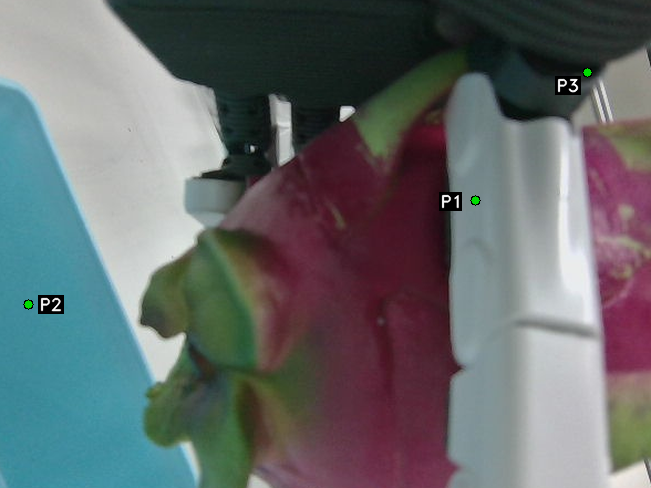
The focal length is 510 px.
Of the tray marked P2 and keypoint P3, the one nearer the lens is keypoint P3.
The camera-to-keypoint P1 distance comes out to 7.0 cm.
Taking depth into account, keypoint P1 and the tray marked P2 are 29.2 cm apart.
